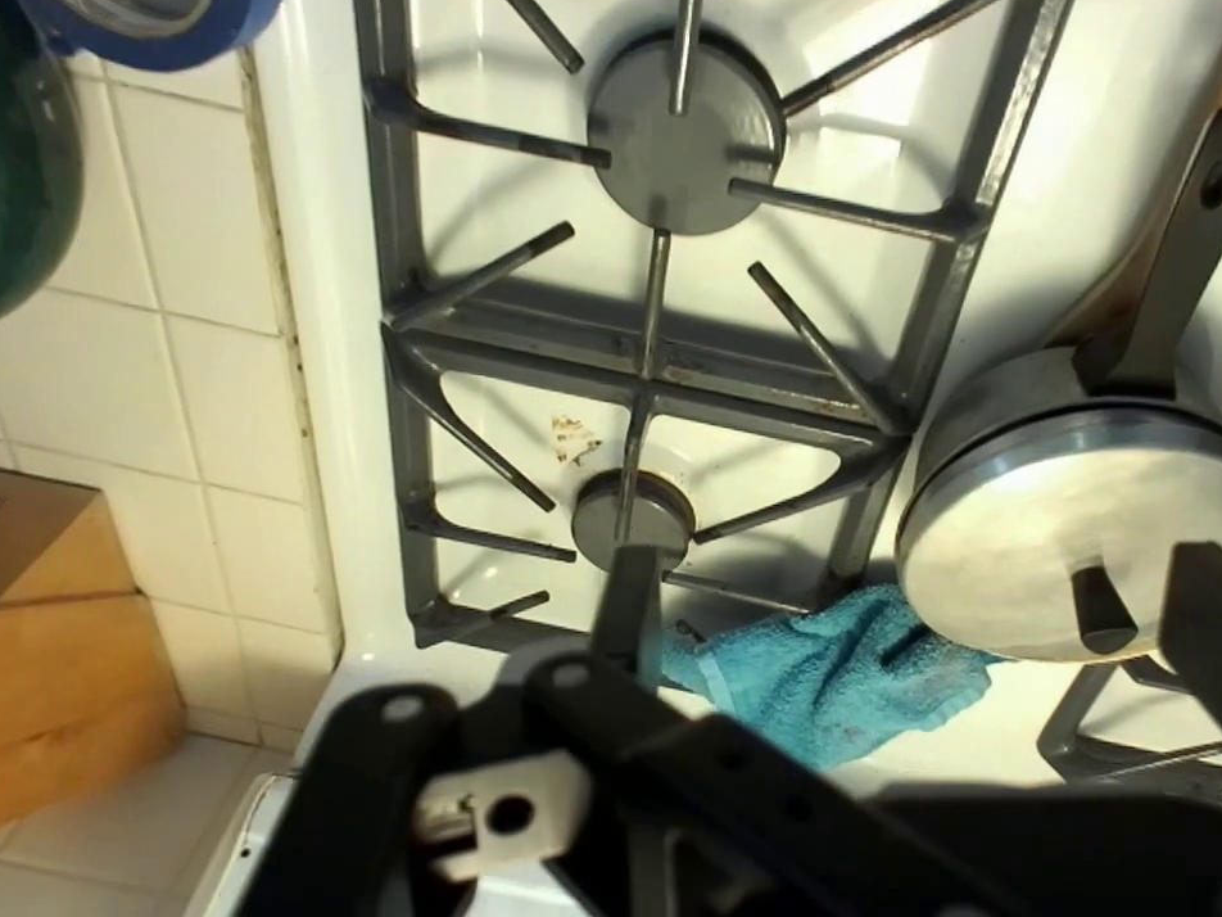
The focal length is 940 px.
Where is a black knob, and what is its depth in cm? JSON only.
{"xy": [1104, 614], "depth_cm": 36.6}
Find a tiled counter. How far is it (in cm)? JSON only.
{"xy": [81, 376], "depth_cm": 48.7}
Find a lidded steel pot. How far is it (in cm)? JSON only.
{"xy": [1042, 543], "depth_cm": 37.3}
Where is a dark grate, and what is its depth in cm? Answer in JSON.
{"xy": [392, 209], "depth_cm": 41.4}
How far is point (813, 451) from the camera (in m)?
0.507
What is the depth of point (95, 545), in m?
0.537
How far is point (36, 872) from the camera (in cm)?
57.8
